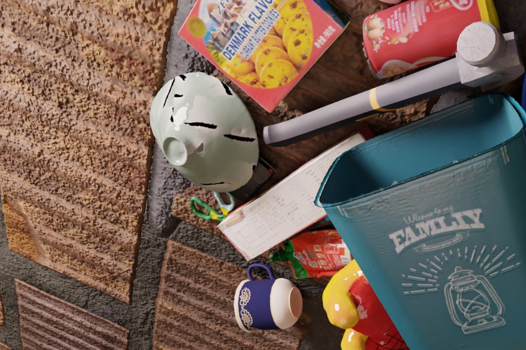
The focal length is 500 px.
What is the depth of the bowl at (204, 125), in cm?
65.2
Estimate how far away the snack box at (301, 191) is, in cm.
68.4
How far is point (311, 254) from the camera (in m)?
0.73
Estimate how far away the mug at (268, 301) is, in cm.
81.2
